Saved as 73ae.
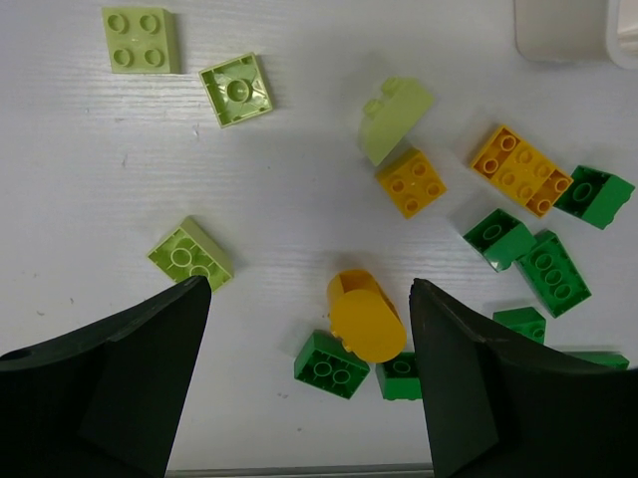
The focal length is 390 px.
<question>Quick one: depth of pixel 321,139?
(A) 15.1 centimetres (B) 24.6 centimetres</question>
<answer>(B)</answer>
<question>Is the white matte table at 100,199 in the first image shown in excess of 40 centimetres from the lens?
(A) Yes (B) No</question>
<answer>(B)</answer>
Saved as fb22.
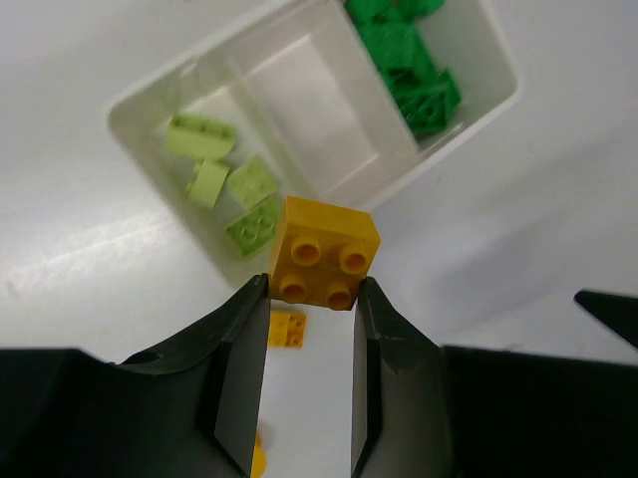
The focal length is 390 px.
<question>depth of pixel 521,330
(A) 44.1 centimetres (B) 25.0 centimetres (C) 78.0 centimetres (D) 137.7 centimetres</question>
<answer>(A)</answer>
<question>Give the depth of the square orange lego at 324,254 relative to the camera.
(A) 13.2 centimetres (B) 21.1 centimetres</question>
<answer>(A)</answer>
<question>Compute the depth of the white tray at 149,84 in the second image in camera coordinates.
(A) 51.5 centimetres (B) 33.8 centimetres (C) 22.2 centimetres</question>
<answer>(C)</answer>
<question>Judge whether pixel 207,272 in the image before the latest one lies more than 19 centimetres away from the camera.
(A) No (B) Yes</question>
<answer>(B)</answer>
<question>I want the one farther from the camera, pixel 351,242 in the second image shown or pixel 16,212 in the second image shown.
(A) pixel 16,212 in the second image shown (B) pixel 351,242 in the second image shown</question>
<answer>(A)</answer>
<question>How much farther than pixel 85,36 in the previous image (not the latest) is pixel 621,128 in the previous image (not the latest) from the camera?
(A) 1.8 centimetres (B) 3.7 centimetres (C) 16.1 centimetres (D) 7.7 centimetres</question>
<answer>(B)</answer>
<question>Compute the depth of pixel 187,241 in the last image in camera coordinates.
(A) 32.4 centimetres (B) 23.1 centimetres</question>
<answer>(A)</answer>
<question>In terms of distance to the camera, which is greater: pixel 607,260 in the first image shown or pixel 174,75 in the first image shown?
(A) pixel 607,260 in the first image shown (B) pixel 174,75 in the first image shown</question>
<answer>(A)</answer>
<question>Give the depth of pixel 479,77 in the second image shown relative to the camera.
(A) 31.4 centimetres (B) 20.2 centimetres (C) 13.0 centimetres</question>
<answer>(A)</answer>
